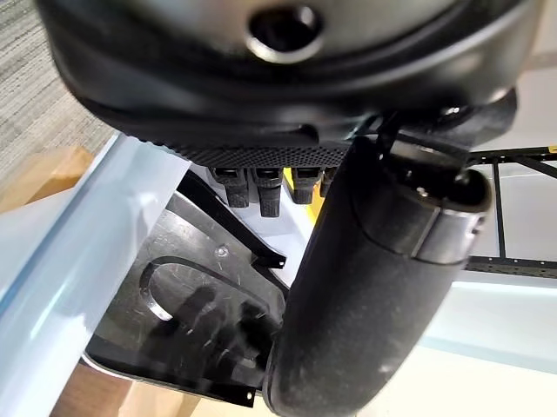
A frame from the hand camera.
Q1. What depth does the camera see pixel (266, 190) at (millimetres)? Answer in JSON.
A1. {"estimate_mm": 151}

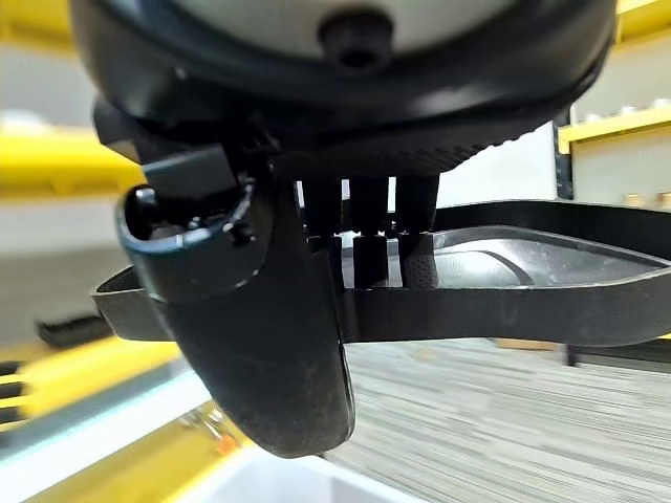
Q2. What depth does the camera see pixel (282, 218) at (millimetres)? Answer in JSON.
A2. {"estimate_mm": 65}

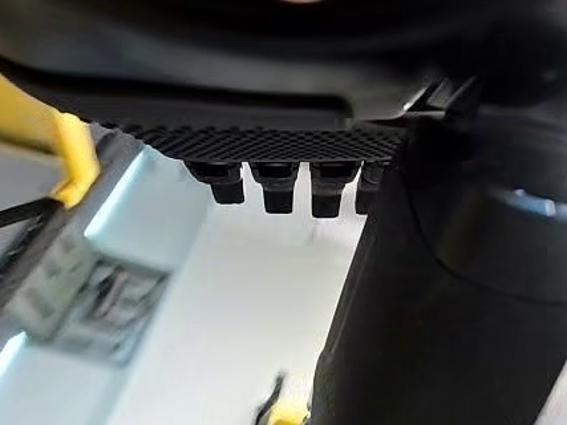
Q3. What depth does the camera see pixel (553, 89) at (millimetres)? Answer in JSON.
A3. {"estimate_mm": 54}

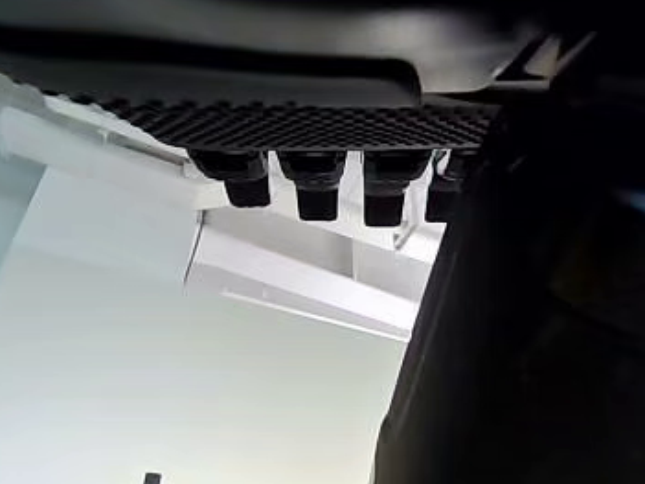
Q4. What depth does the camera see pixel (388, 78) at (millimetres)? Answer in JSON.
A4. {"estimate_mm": 60}

